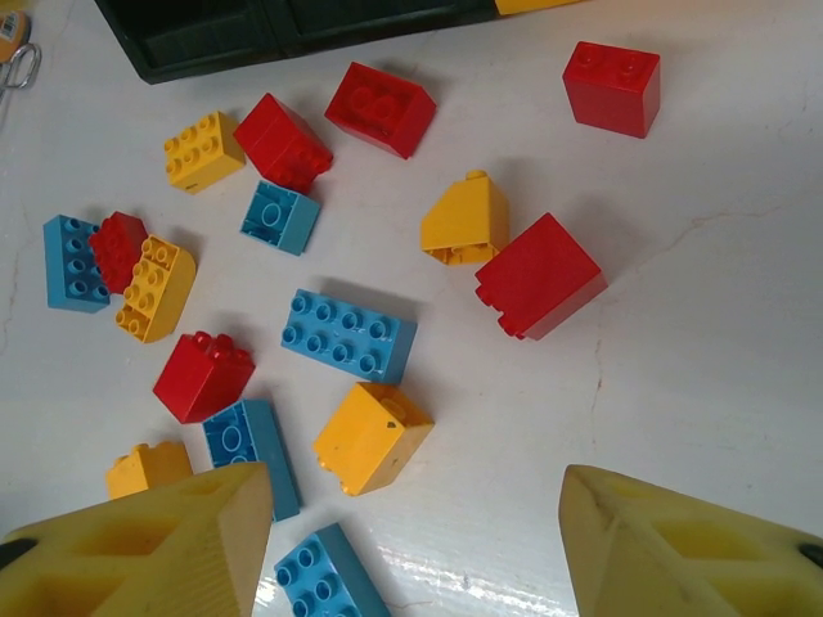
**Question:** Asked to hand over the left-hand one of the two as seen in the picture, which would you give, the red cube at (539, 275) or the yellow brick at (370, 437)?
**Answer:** The yellow brick

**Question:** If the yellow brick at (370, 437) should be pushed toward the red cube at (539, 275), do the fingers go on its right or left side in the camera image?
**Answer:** Left

